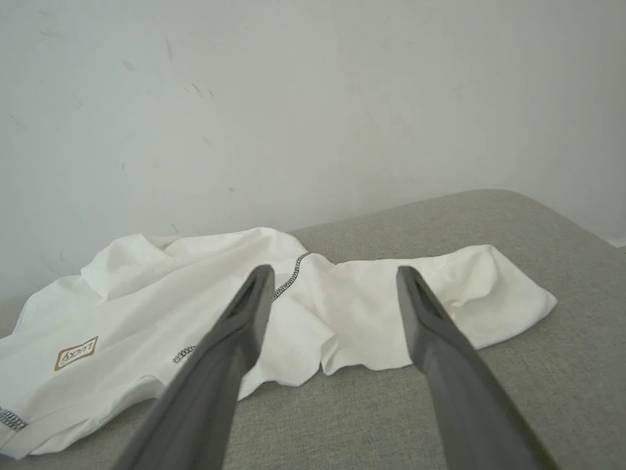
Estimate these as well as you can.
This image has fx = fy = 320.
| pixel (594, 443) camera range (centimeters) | 16 |
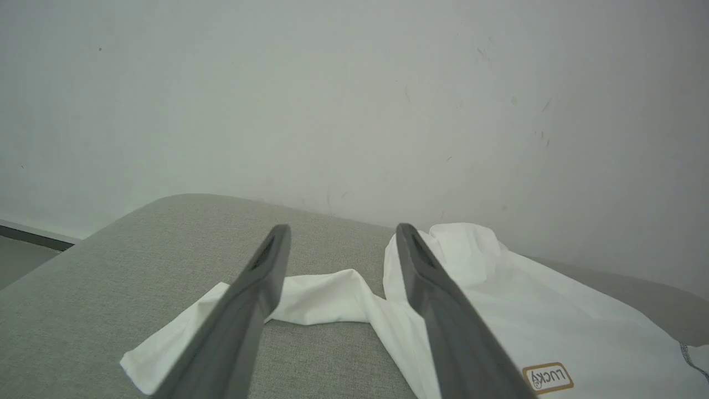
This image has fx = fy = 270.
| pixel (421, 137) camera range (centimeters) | 55 |
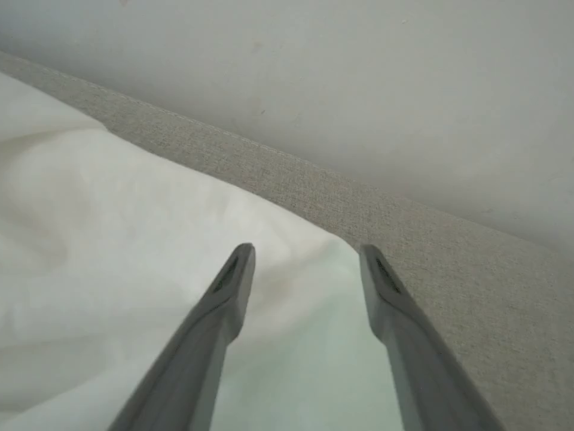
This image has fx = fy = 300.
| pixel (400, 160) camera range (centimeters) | 27 |
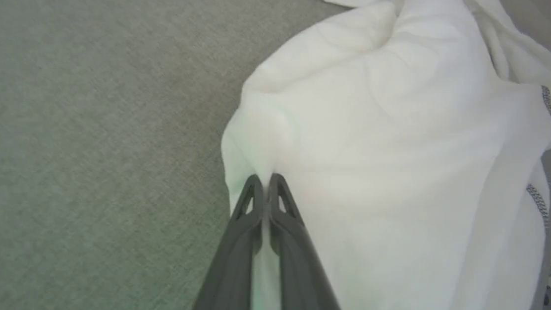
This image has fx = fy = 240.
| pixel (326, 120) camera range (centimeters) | 15 |
